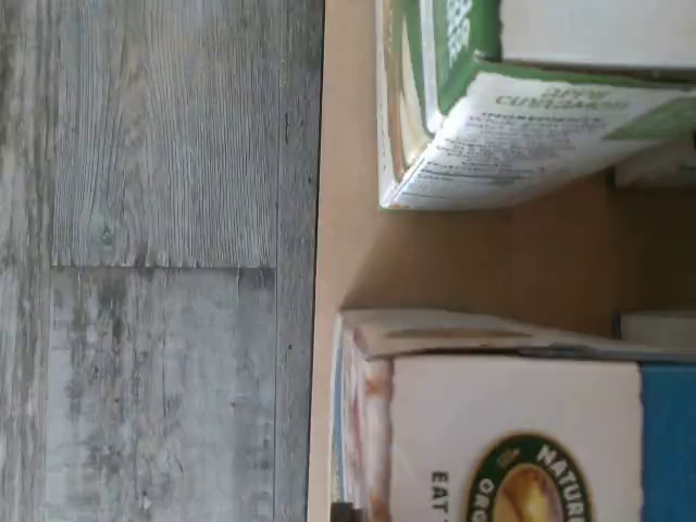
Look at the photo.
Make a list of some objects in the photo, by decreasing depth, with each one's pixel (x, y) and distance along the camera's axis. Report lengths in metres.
- green and white box: [672, 164]; 0.259 m
- green and white box: [482, 103]; 0.129 m

